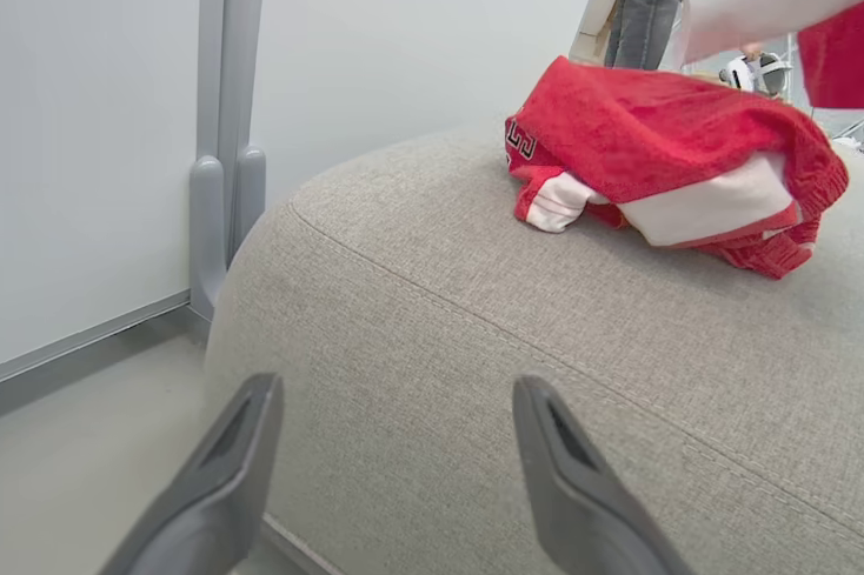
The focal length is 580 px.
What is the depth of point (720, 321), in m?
0.290
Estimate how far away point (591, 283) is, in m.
0.302
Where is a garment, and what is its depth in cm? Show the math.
Location: (662, 152)
Edges: (505, 130), (839, 199)
Apparent size = √((839 − 505)² + (199 − 130)²) = 341 px
Physical size ≈ 18.3 cm
Depth = focal length × physical size ÷ apparent size = 580 × 18.3 ÷ 341 = 31.1 cm
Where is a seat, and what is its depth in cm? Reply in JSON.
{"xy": [686, 403], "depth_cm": 26.0}
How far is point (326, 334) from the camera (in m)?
0.323
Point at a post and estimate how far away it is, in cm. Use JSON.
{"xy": [226, 134], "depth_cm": 61.4}
